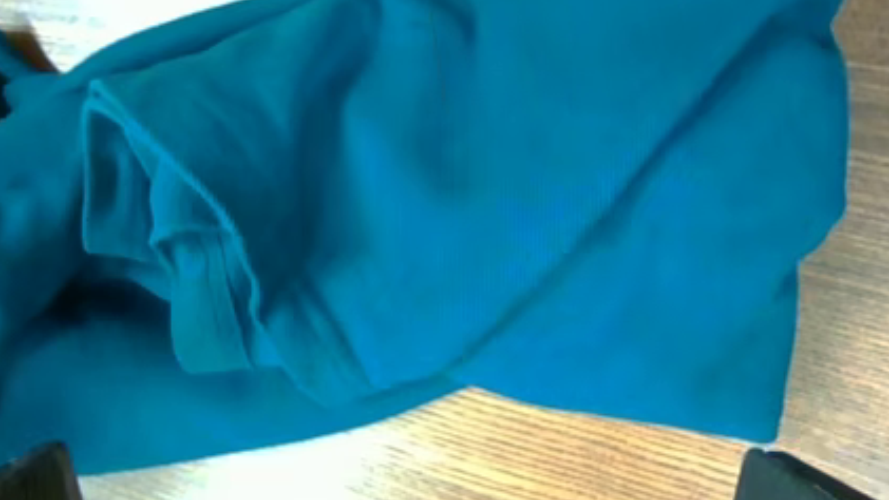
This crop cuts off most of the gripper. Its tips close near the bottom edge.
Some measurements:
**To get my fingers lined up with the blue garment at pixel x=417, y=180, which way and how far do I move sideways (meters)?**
0.002 m left

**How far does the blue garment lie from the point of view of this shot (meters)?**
0.205 m

